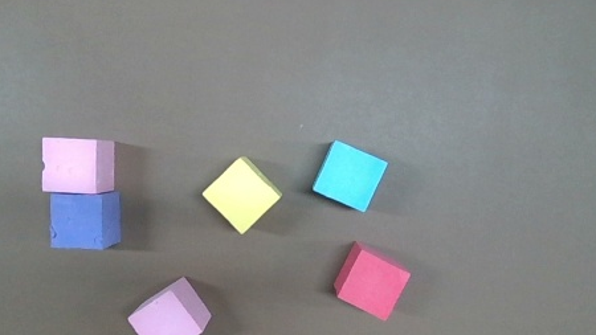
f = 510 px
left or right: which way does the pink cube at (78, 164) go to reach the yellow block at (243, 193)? right
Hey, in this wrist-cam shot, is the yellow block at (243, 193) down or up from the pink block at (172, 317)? up
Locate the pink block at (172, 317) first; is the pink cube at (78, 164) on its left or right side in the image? left
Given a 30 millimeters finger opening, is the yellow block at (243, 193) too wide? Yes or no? Yes.
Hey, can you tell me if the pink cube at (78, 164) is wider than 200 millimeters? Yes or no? No.
